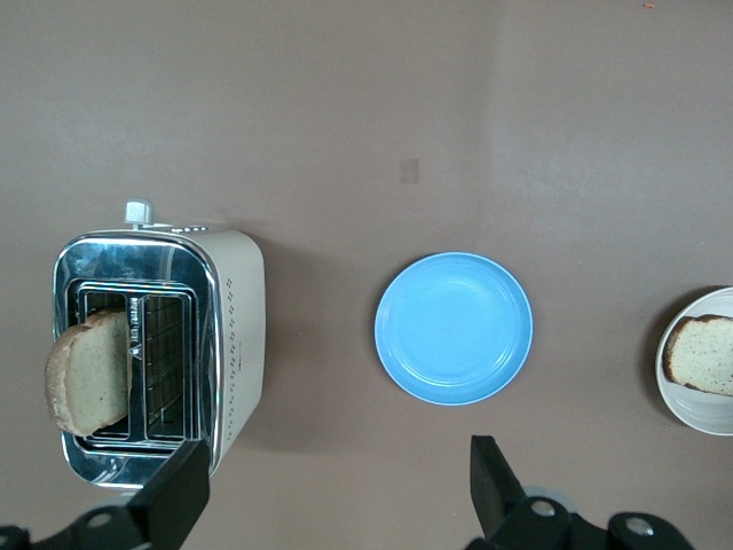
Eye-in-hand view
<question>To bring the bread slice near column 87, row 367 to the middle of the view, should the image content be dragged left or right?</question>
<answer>Right</answer>
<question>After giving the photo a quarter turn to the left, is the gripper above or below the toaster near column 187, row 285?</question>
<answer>Above</answer>
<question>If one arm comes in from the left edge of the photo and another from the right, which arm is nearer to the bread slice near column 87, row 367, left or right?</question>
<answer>Left</answer>
